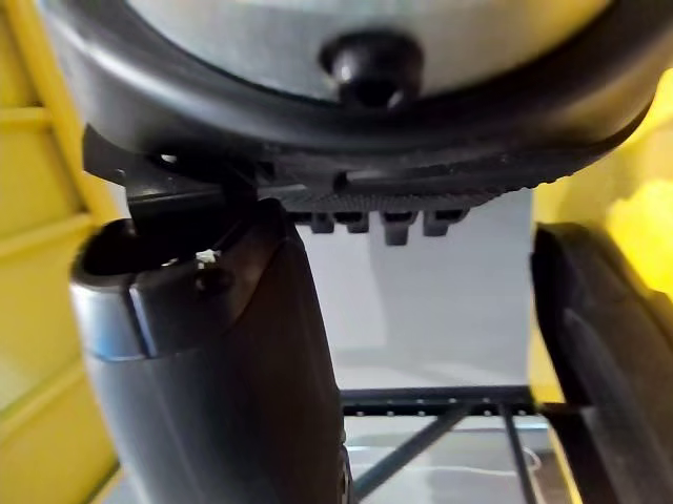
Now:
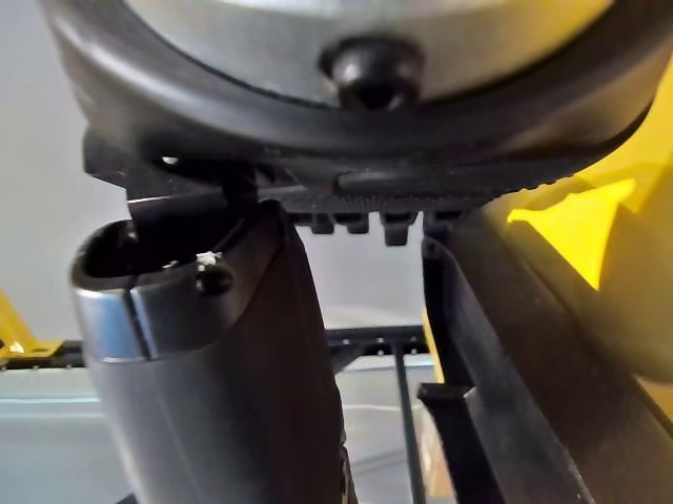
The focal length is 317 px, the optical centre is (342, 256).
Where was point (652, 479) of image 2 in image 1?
out of view
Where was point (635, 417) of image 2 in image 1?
out of view
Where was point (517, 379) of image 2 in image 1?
[622, 412]
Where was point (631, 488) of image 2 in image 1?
out of view
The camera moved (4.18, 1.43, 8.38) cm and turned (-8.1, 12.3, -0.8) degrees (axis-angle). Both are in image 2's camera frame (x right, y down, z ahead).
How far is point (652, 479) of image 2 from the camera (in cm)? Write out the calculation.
Same point in image 1: out of view, so can't triangulate
Depth ≈ 7.2 cm
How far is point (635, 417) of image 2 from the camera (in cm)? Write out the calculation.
Same point in image 1: out of view, so can't triangulate
Depth ≈ 8.1 cm
